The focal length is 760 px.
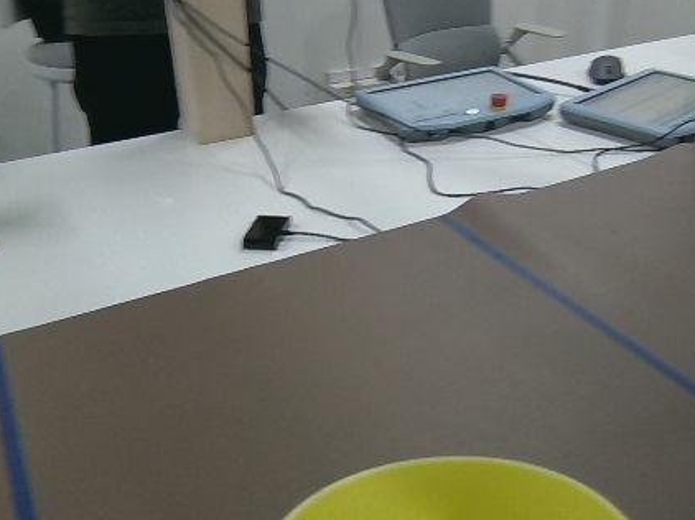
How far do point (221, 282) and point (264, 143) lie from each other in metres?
0.61

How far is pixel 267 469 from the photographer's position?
0.46m

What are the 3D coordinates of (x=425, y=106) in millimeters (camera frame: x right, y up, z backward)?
(133, 260, -1295)

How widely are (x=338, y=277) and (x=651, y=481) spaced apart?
0.31 metres

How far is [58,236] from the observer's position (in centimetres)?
96.3

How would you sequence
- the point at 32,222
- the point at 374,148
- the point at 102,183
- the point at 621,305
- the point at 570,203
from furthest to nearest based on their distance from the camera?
the point at 374,148 > the point at 102,183 > the point at 32,222 > the point at 570,203 > the point at 621,305

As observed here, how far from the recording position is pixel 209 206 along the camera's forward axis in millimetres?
1026

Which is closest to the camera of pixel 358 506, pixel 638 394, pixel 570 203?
pixel 358 506

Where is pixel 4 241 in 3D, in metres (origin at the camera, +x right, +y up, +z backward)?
(-0.413, 0.022, -0.955)

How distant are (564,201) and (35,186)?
0.73 m

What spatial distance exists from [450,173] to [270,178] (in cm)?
25.7

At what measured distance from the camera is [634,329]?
0.56m

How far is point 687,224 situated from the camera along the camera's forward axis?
2.325 feet

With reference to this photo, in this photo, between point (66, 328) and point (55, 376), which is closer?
point (55, 376)

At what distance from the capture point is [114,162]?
3.832 ft

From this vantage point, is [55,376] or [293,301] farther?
[293,301]

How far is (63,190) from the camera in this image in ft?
3.55

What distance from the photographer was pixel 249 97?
1238 mm

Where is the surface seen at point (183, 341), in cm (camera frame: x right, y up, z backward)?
(-12.1, -6.1, -57.5)

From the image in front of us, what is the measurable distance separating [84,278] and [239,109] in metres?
0.47

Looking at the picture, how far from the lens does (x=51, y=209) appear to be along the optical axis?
40.56 inches

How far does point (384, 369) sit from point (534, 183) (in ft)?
1.98

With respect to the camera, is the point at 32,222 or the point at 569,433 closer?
the point at 569,433
